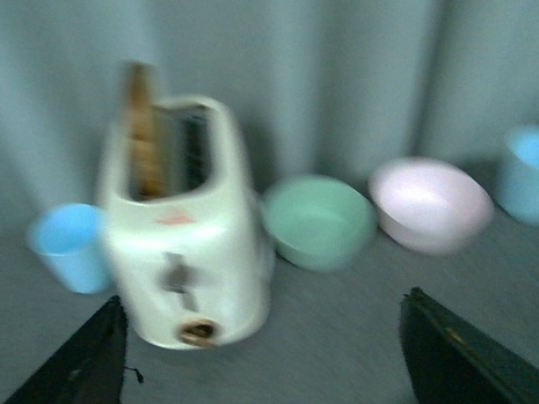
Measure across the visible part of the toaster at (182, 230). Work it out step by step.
Actual span ≈ 19.5 cm
Edges: (158, 141), (215, 344)
Span in the image = √((215 - 158)² + (344 - 141)²) = 211 px
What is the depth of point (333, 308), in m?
0.488
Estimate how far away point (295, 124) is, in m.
0.531
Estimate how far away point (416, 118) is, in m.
0.542
